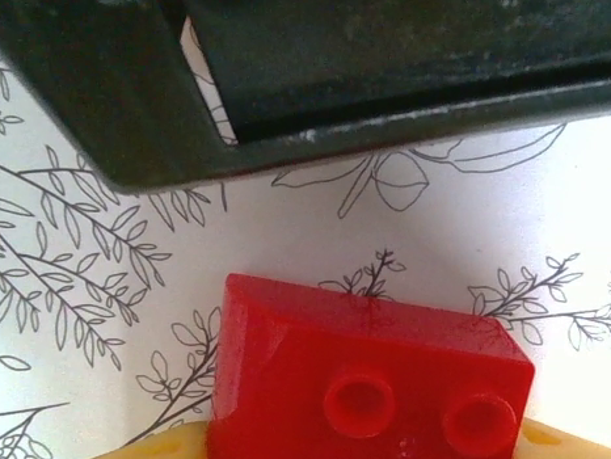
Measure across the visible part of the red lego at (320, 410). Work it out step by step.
Real size ≈ 4.5 cm
Edges: (215, 392), (512, 444)
Apparent size = √((512 - 215)² + (444 - 392)²) = 302 px
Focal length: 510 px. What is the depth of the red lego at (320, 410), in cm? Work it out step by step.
Distance from the camera = focal length × real size / apparent size = 510 × 4.5 / 302 = 7.6 cm
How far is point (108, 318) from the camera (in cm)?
9.2
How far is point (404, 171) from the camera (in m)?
0.087
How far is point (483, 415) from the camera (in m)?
0.070
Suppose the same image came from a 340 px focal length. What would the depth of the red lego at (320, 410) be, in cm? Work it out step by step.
Distance from the camera = focal length × real size / apparent size = 340 × 4.5 / 302 = 5.1 cm
